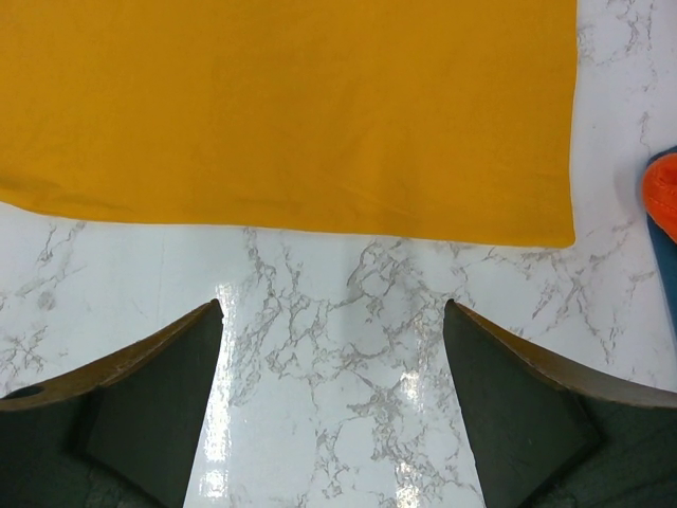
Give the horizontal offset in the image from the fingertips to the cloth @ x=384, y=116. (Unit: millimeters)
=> right by 35
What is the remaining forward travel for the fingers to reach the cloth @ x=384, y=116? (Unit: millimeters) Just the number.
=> 167
